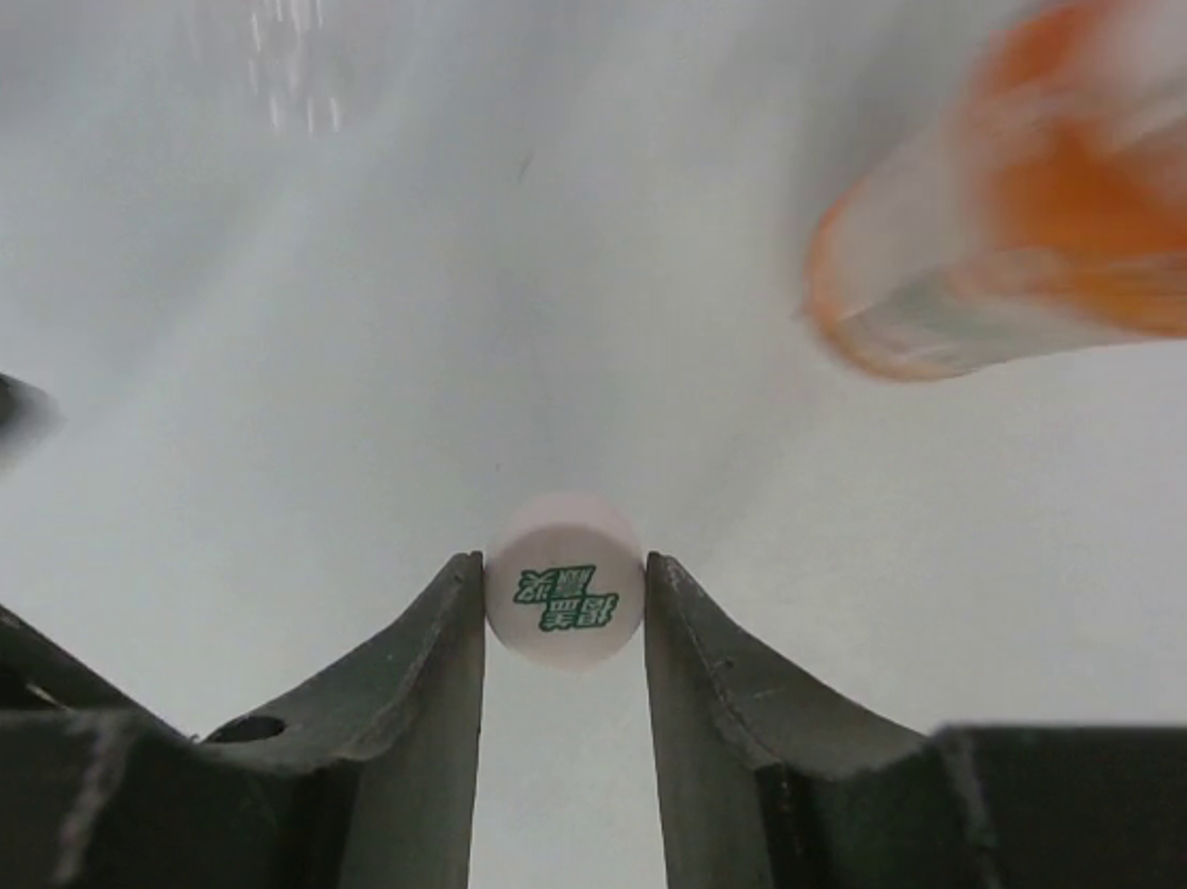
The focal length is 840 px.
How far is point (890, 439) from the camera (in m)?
0.28
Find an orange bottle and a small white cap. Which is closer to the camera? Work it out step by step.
Orange bottle: pixel (1066, 211), depth ≈ 11.9 cm
Small white cap: pixel (566, 562), depth ≈ 14.3 cm
Comparison: 11.9 < 14.3
Answer: orange bottle
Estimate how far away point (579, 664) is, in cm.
15.0
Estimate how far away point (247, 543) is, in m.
0.30
